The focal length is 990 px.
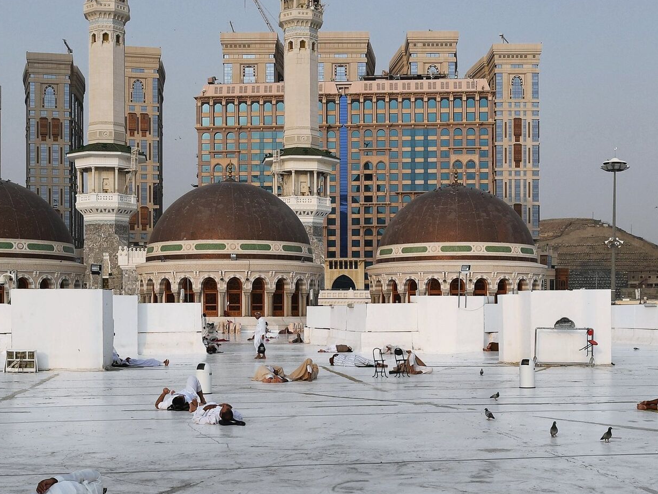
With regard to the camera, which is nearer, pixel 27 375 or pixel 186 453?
pixel 186 453

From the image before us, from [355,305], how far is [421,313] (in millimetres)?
3503

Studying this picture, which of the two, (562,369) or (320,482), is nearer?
(320,482)

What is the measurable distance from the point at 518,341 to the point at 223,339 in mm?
26369

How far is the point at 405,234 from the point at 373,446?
64061 mm

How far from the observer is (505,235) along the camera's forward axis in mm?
73880

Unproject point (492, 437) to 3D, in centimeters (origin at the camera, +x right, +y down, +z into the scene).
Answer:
(211, 246, 1270)

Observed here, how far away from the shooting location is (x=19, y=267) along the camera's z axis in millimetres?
70497

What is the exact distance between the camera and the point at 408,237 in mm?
75319

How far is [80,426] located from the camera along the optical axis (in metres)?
14.2

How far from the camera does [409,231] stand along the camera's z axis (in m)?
75.6

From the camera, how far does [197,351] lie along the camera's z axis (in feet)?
111

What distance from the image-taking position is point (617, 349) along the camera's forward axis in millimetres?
35470

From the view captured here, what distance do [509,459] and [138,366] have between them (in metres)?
18.5

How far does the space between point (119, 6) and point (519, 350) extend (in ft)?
200

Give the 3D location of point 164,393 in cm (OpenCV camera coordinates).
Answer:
(-273, 243, 1633)

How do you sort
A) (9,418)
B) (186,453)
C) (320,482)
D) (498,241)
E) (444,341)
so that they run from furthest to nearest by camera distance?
1. (498,241)
2. (444,341)
3. (9,418)
4. (186,453)
5. (320,482)

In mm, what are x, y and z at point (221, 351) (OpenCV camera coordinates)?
(-4119, 4030, 37815)

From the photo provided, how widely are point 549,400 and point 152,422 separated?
7183 millimetres

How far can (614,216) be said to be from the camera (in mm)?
48978

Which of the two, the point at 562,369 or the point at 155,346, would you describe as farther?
the point at 155,346

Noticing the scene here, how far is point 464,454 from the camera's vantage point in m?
11.4

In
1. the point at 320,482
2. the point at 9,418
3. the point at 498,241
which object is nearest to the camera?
the point at 320,482
